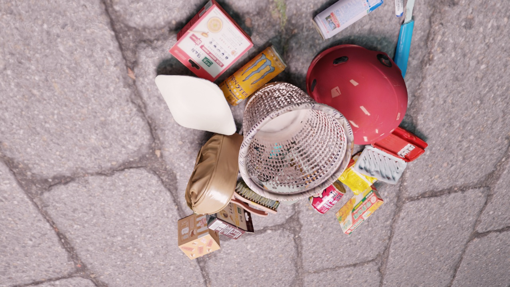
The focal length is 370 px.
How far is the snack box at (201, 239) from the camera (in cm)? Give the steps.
Opposite edges: (194, 213), (194, 258)
Actual size ~ 12.8 cm
Apparent size = 258 - 213 = 45 px
Distance from the camera = focal length * actual size / apparent size = 370 * 12.8 / 45 = 105.2 cm
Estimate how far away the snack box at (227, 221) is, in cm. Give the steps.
Opposite edges: (207, 221), (252, 221)
Actual size ~ 12.2 cm
Apparent size = 252 - 207 = 45 px
Distance from the camera = focal length * actual size / apparent size = 370 * 12.2 / 45 = 100.3 cm
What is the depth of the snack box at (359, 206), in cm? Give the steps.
Opposite edges: (340, 225), (377, 191)
Actual size ~ 15.3 cm
Apparent size = sqrt((377 - 340)**2 + (225 - 191)**2) = 50 px
Distance from the camera = focal length * actual size / apparent size = 370 * 15.3 / 50 = 113.2 cm
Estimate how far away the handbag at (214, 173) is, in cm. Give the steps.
Opposite edges: (227, 135), (204, 214)
Actual size ~ 18.8 cm
Apparent size = sqrt((227 - 204)**2 + (214 - 135)**2) = 82 px
Distance from the camera = focal length * actual size / apparent size = 370 * 18.8 / 82 = 84.8 cm
